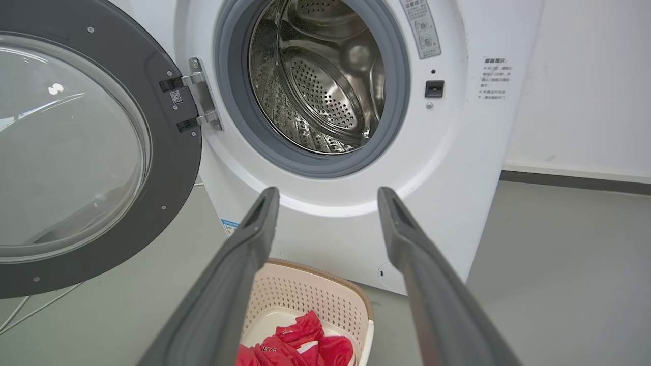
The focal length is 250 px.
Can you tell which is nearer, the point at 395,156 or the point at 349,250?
the point at 395,156

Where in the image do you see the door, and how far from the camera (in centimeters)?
[173, 152], 46.0 centimeters

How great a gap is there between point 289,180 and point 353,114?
1.249 feet

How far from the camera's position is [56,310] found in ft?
2.197

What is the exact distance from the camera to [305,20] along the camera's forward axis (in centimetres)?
70.8

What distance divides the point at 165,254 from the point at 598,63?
56.04 inches

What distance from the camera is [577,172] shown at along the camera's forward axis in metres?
0.794

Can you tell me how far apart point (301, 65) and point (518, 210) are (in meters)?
0.829

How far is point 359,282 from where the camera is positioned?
2.093 feet

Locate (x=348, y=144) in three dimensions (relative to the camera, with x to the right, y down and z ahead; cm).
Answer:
(7.7, -11.3, 77.3)

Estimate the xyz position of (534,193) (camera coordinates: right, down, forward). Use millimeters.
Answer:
(731, 42, 846)

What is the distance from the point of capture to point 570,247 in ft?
2.144

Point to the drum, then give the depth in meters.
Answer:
(320,75), 0.770 meters

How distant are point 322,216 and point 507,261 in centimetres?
52.2

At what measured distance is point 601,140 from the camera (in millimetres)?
736

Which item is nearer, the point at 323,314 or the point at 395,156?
the point at 395,156

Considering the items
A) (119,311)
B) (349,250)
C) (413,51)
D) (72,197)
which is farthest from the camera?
(119,311)

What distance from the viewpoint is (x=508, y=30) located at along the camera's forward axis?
259 millimetres

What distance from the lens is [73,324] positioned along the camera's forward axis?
63.0 centimetres
